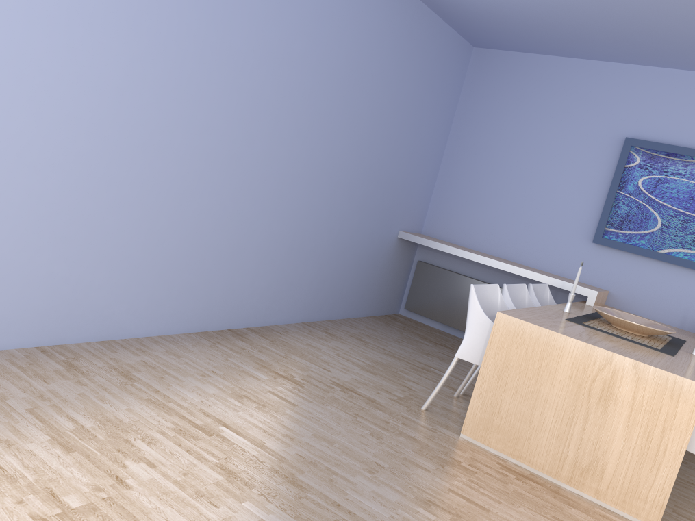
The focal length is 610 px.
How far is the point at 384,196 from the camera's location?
5.27m

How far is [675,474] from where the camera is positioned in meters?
2.73

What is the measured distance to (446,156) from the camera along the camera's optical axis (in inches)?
234

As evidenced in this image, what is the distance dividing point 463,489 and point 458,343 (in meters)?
2.90

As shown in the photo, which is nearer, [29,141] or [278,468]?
[278,468]

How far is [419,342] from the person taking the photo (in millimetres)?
5175

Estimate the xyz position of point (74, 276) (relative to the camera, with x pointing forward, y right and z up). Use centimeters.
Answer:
(306, -138, -8)

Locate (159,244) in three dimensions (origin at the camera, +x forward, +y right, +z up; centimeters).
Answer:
(343, -106, 9)

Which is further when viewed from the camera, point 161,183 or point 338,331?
point 338,331

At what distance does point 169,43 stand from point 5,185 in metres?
1.08

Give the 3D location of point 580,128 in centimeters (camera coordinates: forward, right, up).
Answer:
(525, 202, 114)

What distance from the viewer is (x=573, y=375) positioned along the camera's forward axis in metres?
2.99

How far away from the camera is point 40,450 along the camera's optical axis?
2138 mm

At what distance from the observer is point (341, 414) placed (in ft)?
10.4

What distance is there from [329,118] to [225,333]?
168cm

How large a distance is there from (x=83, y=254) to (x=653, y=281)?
13.9ft

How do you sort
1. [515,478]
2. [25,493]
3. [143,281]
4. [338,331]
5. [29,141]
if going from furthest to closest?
[338,331]
[143,281]
[515,478]
[29,141]
[25,493]

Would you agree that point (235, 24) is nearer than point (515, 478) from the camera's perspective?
No

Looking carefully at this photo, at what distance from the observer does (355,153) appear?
4736 millimetres

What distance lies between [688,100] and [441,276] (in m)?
2.51

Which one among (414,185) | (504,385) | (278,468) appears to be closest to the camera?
(278,468)

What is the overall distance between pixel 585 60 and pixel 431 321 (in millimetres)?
2727

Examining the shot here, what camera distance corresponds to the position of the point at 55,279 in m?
2.98
